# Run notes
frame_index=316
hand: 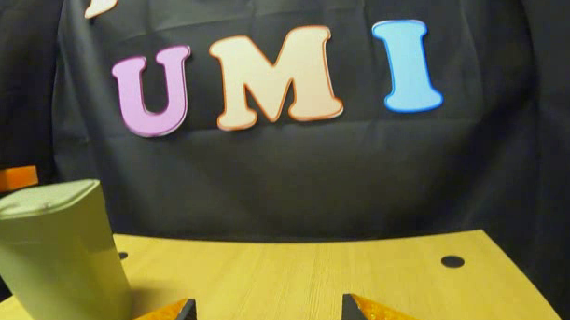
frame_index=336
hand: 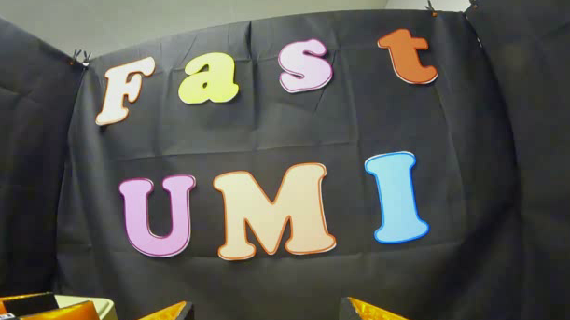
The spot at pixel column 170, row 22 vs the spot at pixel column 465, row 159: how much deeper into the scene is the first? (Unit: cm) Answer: 133.6 cm
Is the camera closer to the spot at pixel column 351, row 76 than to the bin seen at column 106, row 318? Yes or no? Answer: no
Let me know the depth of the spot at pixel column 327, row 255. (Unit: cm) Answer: 82.5 cm
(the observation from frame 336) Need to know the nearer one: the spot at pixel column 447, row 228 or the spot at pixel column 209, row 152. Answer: the spot at pixel column 447, row 228
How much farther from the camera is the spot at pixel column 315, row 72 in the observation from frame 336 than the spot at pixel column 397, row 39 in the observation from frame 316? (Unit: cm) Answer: 29.7 cm
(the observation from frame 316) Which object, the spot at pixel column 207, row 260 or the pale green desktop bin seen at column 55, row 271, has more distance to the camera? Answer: the spot at pixel column 207, row 260
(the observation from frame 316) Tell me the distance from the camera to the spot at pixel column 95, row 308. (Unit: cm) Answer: 35.5 cm
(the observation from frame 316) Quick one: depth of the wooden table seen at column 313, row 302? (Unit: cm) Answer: 51.0 cm
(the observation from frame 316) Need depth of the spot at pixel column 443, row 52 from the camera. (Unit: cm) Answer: 73.7 cm
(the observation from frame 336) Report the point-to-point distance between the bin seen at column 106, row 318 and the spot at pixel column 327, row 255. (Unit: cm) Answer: 60.8 cm
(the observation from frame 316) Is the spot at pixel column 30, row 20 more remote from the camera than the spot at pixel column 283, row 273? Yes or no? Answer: yes
